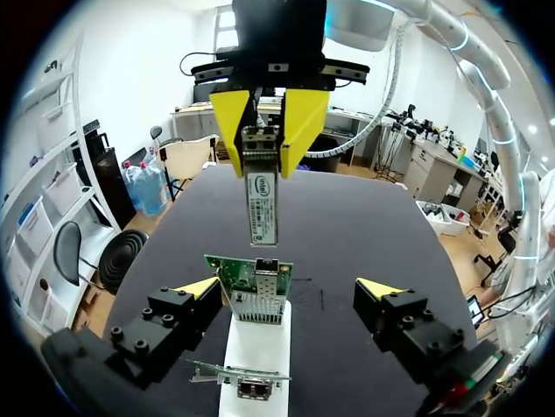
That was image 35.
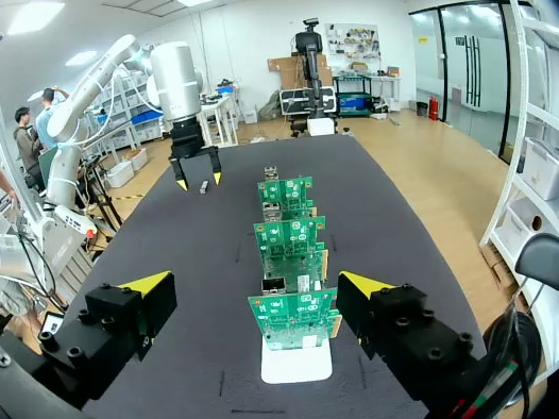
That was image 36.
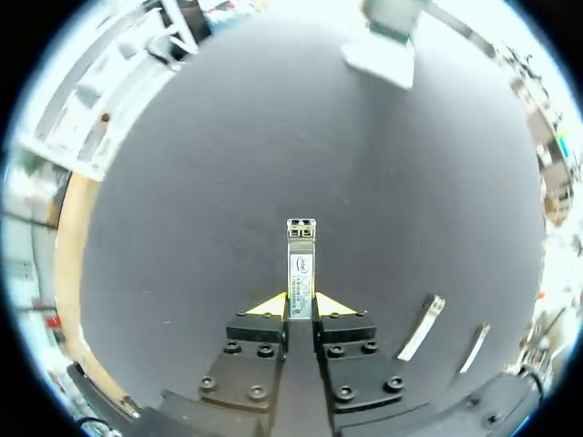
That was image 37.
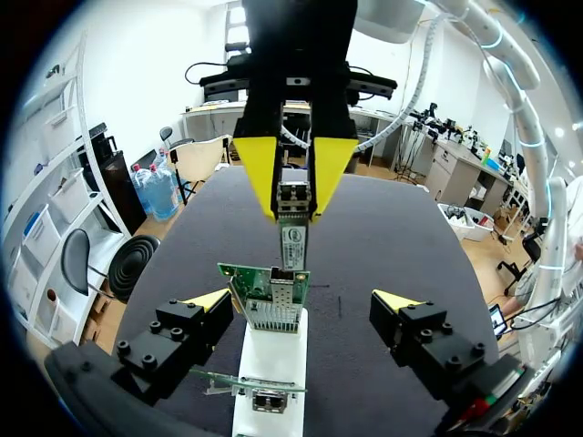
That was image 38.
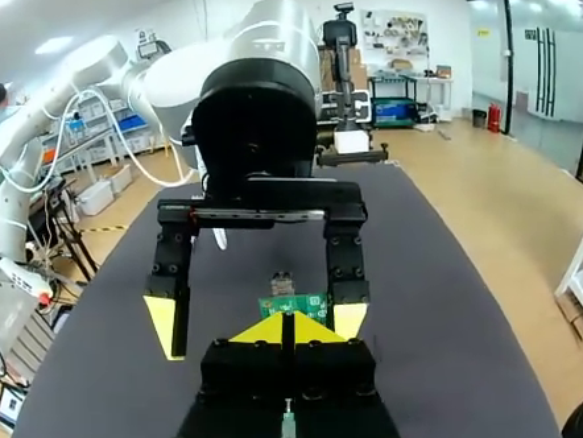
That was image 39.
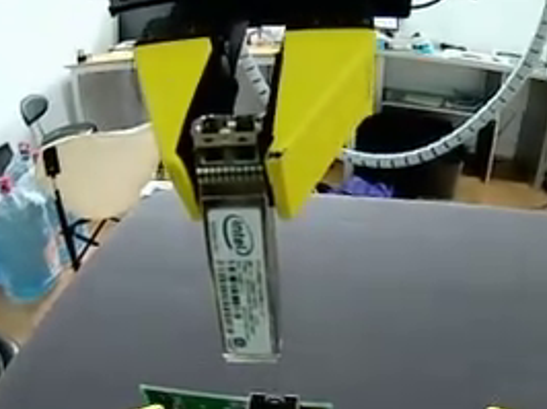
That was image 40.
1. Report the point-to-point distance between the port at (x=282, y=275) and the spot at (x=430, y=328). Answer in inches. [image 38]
3.8 inches
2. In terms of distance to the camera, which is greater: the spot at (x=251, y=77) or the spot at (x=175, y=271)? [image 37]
the spot at (x=251, y=77)
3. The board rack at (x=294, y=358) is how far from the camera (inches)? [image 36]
8.4 inches
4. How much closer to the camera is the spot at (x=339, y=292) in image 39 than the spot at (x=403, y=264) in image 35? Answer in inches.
5.7 inches
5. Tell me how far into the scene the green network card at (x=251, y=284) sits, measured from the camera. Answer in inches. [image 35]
5.6 inches
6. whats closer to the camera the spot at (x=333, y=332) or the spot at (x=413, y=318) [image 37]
the spot at (x=333, y=332)
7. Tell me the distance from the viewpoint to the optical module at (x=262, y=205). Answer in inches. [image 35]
4.3 inches
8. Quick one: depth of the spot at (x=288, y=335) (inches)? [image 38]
8.0 inches
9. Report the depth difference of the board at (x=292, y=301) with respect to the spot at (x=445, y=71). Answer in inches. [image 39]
-125.3 inches
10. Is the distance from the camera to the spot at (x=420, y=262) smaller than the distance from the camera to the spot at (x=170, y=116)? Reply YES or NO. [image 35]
YES
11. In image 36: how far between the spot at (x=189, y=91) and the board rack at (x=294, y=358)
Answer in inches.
20.7 inches
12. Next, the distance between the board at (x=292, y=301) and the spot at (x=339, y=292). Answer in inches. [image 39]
1.9 inches
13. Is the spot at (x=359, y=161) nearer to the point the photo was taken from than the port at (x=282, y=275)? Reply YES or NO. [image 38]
NO
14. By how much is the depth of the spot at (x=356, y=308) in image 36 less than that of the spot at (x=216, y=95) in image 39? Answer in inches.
1.3 inches
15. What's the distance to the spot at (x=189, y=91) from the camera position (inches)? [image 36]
16.6 inches
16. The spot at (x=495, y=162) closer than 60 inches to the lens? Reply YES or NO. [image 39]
NO
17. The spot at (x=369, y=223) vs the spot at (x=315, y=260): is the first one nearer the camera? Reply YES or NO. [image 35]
NO
